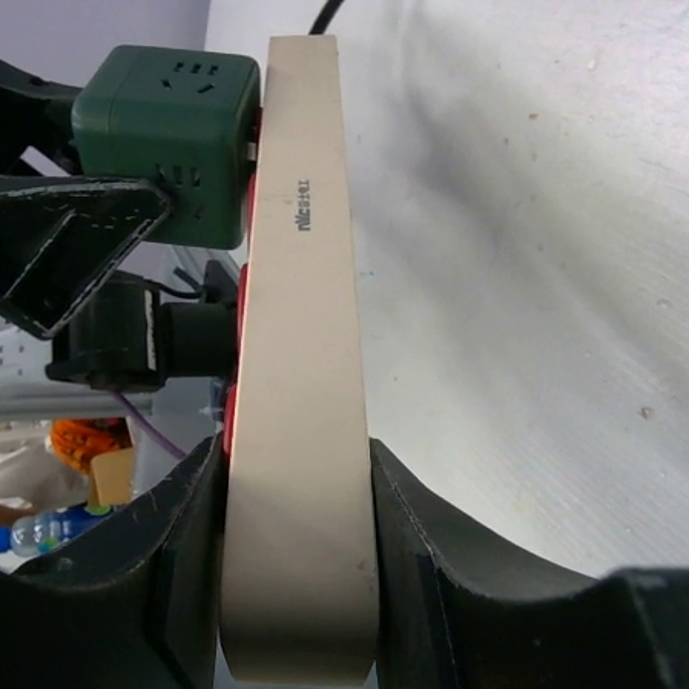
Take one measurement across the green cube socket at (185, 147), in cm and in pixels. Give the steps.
Physical size: about 5.7 cm
Opposite edges: (76, 137), (247, 154)
Size in the image = sqrt((247 - 76)^2 + (154 - 137)^2) = 172 px
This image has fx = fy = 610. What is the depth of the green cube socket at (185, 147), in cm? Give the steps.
Distance from the camera = focal length * physical size / size in the image = 610 * 5.7 / 172 = 20.2 cm
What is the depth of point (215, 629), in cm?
11.8
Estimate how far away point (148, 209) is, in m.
0.214
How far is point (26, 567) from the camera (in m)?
0.072
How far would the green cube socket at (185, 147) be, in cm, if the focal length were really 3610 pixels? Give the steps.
Distance from the camera = focal length * physical size / size in the image = 3610 * 5.7 / 172 = 119.6 cm
